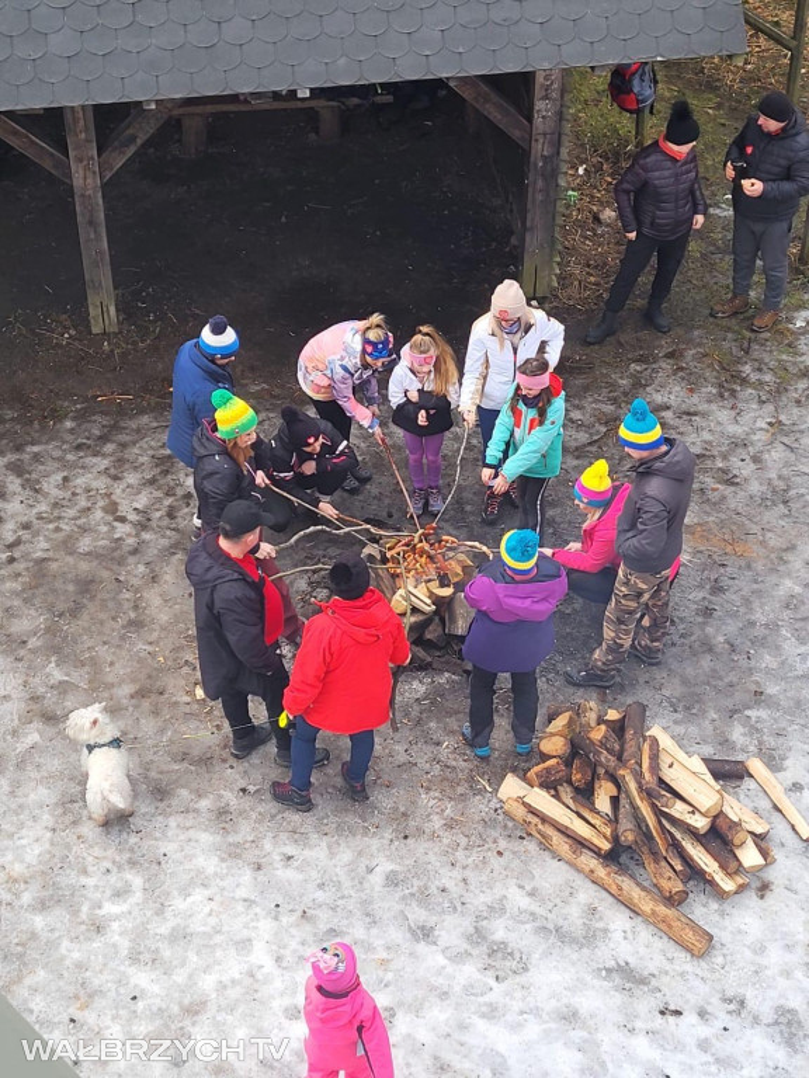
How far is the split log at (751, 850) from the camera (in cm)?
594.5
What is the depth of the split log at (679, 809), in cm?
599.6
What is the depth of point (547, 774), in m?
6.281
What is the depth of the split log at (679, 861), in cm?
593.8
